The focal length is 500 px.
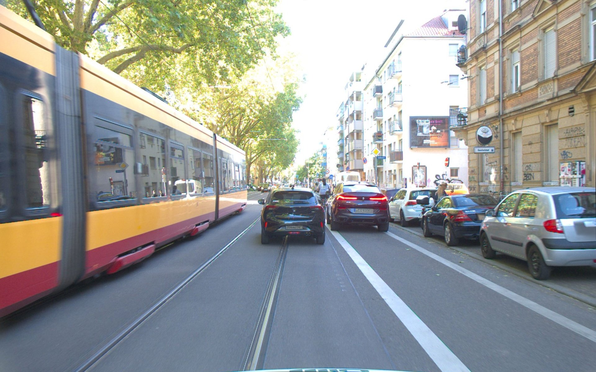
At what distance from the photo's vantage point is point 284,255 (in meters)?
11.0

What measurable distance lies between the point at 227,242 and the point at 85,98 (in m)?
7.29

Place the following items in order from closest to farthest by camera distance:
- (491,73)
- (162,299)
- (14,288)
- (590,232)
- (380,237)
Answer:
1. (14,288)
2. (162,299)
3. (590,232)
4. (380,237)
5. (491,73)

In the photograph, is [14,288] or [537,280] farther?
[537,280]

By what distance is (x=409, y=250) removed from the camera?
12.4m

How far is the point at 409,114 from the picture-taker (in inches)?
1819

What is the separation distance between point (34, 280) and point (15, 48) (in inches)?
91.8

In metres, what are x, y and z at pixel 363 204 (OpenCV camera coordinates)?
(2.02, 0.68, 16.59)

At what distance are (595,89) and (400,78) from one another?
1264 inches

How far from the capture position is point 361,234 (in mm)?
16270

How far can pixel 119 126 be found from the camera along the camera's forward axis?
797cm

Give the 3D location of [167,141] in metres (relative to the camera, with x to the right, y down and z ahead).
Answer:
(-2.99, -0.88, 11.09)

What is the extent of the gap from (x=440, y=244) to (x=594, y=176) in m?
7.64

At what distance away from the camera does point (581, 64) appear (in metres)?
18.2

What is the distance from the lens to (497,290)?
7669 millimetres

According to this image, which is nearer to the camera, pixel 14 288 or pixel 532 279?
pixel 14 288

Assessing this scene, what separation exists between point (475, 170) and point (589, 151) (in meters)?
10.8

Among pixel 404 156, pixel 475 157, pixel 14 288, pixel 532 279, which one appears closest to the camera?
pixel 14 288

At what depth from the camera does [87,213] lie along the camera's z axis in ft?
22.4

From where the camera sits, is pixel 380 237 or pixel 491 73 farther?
pixel 491 73

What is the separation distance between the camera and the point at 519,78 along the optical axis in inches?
931

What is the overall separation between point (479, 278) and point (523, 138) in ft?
53.7

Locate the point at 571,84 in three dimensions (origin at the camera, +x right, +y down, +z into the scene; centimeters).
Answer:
(1015, -356, 1894)
